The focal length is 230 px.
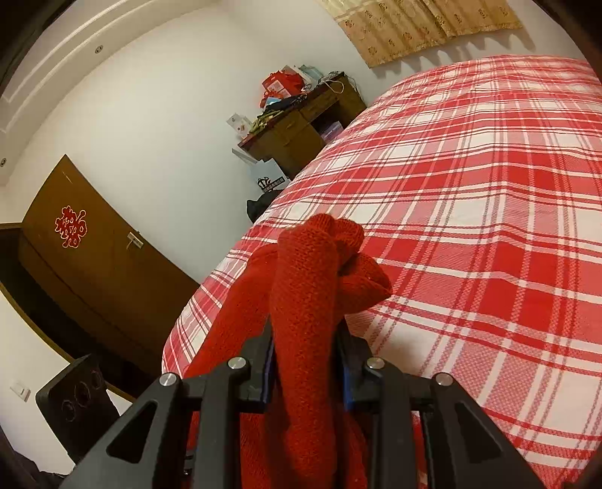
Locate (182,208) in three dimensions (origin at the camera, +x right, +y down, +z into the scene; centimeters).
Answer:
(-102.4, -42.7, 171.7)

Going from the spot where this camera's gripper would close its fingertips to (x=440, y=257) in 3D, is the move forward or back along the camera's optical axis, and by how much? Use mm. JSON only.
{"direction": "forward", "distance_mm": 76}

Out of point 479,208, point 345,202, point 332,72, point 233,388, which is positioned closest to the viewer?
point 233,388

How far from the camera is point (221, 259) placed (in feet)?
6.486

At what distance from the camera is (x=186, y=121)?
1575mm

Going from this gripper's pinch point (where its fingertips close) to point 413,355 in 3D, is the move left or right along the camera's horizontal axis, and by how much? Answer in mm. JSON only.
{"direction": "right", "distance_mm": 89}

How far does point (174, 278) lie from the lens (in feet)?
5.360

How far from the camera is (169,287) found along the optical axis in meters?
1.606

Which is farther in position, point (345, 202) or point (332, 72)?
point (332, 72)

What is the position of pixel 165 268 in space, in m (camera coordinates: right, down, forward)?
(-1.092, 0.074, 1.583)

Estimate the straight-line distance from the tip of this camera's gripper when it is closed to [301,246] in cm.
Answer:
5.6

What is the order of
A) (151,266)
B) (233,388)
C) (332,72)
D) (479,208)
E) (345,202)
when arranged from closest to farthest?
(233,388) < (479,208) < (345,202) < (151,266) < (332,72)

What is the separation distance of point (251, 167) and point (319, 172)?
5.348 ft

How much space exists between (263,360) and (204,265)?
79.21 inches

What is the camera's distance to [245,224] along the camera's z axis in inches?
81.13

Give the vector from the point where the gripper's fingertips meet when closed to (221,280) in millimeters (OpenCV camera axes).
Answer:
(-186, 11, 367)

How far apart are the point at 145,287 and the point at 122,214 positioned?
24.96 inches

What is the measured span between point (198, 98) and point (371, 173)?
81.36 inches

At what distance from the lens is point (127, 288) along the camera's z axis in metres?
1.378

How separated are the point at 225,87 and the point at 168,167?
3.145 feet

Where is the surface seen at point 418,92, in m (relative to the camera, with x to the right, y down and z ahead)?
(0.389, -0.568, 0.564)

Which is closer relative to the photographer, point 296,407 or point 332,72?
point 296,407

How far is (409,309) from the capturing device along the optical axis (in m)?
0.194

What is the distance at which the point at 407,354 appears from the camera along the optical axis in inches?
6.60

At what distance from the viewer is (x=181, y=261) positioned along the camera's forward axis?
1.779 m

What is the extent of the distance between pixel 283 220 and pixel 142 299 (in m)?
1.612

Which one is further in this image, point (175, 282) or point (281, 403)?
point (175, 282)
